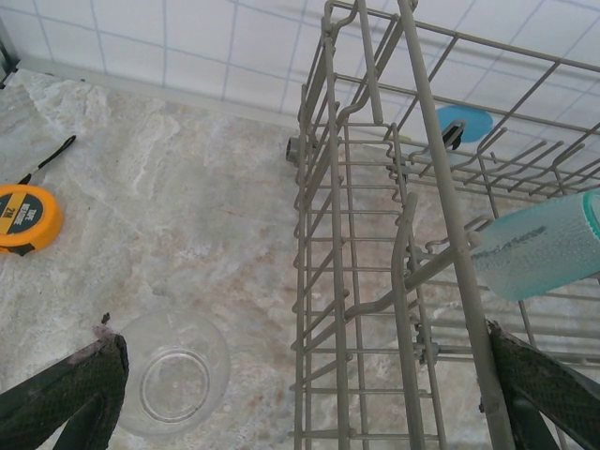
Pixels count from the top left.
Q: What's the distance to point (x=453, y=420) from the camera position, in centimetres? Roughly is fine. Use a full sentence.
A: From the lens, point (x=453, y=420) is about 31 centimetres away.
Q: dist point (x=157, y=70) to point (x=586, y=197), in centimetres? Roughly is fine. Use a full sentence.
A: Point (x=157, y=70) and point (x=586, y=197) sit about 45 centimetres from each other.
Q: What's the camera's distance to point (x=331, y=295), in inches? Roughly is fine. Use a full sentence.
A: Point (x=331, y=295) is at a depth of 14 inches.
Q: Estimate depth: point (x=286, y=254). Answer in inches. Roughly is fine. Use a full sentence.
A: Point (x=286, y=254) is at a depth of 14 inches.
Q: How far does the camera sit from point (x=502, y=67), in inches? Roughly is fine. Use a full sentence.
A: Point (x=502, y=67) lies at roughly 16 inches from the camera.
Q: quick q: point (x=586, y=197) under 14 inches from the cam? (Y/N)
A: Y
